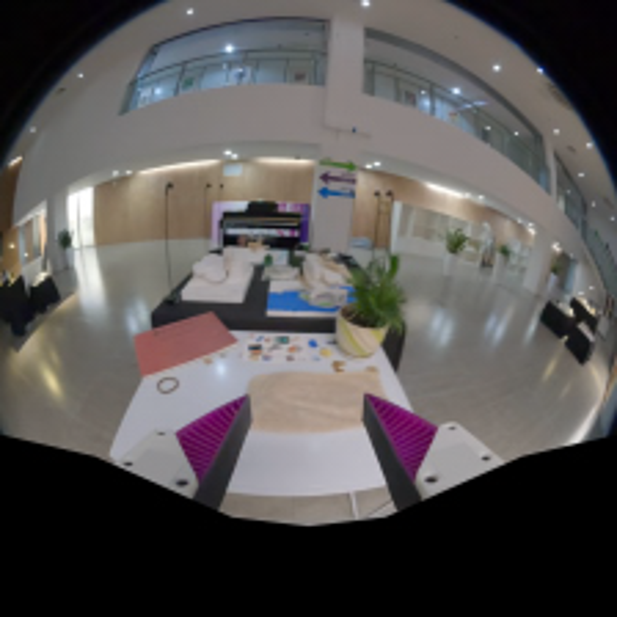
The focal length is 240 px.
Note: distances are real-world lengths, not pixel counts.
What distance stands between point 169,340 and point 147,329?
1896 millimetres

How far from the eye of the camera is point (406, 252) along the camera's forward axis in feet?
19.689

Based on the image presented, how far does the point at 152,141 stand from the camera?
2.564 m

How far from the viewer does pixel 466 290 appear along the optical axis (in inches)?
160.47

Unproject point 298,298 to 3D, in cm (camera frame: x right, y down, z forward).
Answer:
(-4.9, -4.3, 118.0)

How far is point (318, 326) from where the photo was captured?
3.509ft

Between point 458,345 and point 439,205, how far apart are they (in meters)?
4.966

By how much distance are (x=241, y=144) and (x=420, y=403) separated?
4.159m

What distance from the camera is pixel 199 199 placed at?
16.589 ft

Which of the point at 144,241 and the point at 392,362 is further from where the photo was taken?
the point at 144,241

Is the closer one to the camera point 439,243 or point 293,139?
point 293,139

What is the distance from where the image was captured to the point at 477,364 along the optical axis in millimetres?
2060

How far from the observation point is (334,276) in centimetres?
147.0

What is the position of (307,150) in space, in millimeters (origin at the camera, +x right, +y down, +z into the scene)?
(-31, -2714, 3520)

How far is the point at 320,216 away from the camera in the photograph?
3687 mm

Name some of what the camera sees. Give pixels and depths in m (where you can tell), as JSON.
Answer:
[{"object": "pinkish-red cloth", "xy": [180, 342], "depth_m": 0.776}, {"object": "potted plant", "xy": [367, 298], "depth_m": 0.717}, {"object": "tan towel", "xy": [309, 389], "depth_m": 0.661}, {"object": "small dark ring", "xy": [169, 387]}, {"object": "white table", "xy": [304, 464], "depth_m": 0.458}]

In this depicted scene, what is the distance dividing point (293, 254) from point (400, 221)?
4.802 m

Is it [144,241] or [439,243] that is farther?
[439,243]
